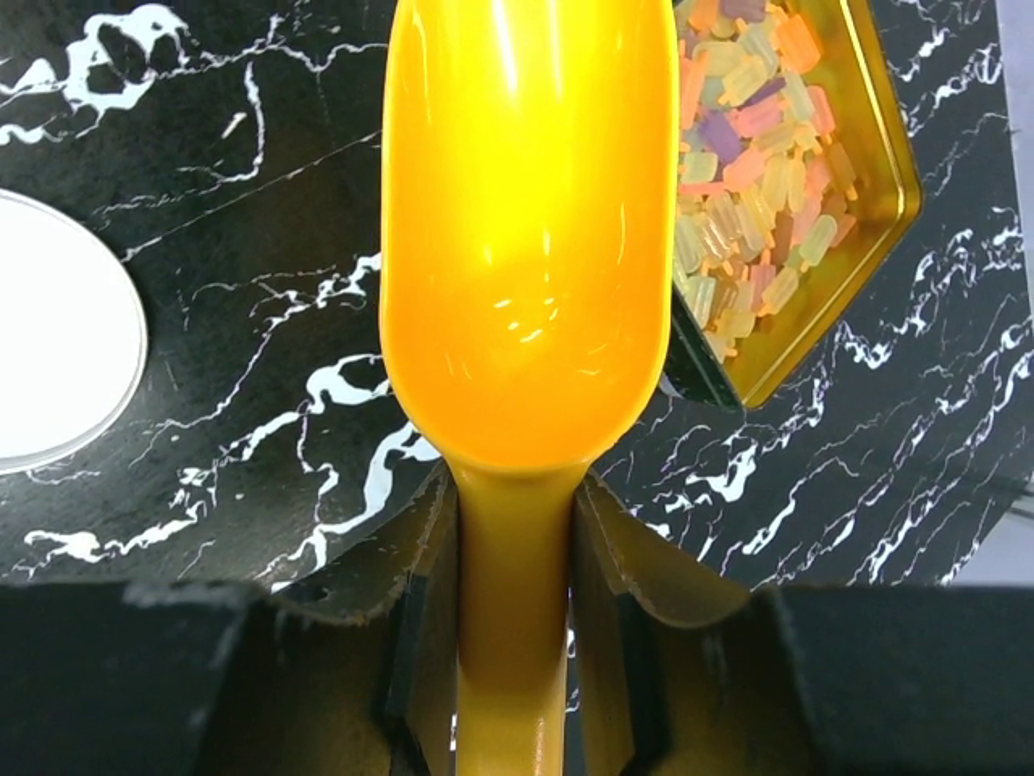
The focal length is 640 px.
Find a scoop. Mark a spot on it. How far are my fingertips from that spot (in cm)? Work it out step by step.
Where the fingertips would meet: at (515, 477), depth ~ 14.9 cm
Scoop: at (533, 133), depth ~ 11.7 cm
Forward = object depth - fingertip depth = 11.7 - 14.9 = -3.2 cm
Right of the fingertips ~ 0.4 cm
Down from the fingertips ~ -6.8 cm
Straight-line distance = sqrt(forward**2 + right**2 + down**2) = sqrt((-3.2)**2 + 0.4**2 + (-6.8)**2) = 7.5 cm
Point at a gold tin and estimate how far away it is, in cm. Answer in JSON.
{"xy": [852, 68], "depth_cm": 31.8}
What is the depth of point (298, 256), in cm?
23.6
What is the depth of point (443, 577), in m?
0.10
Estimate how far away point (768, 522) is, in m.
0.40
